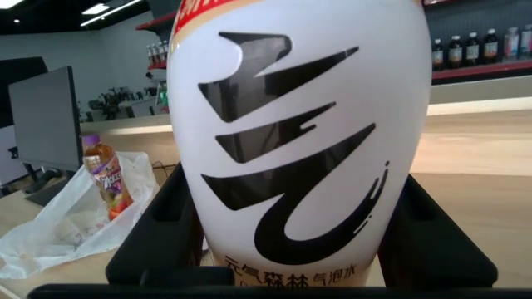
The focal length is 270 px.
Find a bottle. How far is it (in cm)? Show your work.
Location: (100, 159)
Opposite edges: (88, 135), (123, 209)
Apparent size = √((123 − 88)² + (209 − 135)²) = 82 px
Physical size ≈ 17.9 cm
Distance from the camera = focal length × physical size / apparent size = 270 × 17.9 / 82 = 58.9 cm
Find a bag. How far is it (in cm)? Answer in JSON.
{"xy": [71, 232], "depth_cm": 63.7}
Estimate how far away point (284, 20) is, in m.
0.053
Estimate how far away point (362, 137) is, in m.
0.060
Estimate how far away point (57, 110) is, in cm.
78.7
